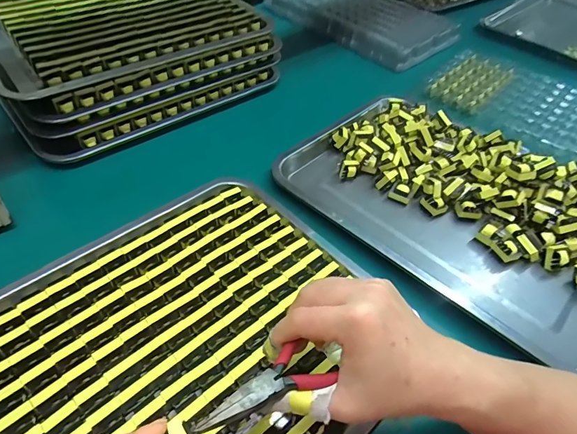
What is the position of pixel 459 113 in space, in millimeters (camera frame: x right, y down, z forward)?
(268, -162, 649)

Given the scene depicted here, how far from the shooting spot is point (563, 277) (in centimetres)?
43.3

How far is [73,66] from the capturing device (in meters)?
0.451

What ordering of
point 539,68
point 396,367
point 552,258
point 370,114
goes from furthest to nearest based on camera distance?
point 539,68
point 370,114
point 552,258
point 396,367

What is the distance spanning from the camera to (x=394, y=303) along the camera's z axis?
0.238 m

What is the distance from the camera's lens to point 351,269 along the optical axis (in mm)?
392

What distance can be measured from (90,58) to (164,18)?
0.526 ft

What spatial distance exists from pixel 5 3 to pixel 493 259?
717 millimetres

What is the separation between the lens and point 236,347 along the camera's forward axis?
0.318 metres

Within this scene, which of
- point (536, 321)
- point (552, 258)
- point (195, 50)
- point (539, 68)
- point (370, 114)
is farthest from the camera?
point (539, 68)

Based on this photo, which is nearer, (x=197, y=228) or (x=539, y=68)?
(x=197, y=228)

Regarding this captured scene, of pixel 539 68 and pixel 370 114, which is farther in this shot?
pixel 539 68

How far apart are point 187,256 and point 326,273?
5.42 inches

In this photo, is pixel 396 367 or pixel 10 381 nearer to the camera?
pixel 396 367

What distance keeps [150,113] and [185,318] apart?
32.5 centimetres

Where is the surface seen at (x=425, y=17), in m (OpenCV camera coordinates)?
(0.264, -0.388, 0.801)

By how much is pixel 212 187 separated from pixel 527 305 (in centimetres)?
35.1

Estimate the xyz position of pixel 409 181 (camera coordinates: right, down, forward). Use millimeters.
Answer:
(147, -43, 494)

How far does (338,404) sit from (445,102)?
0.564 metres

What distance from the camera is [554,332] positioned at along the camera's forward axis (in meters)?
0.382

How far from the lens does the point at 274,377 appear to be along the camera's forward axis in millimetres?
227

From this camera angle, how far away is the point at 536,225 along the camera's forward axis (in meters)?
0.455

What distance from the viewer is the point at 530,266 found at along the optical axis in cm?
43.8
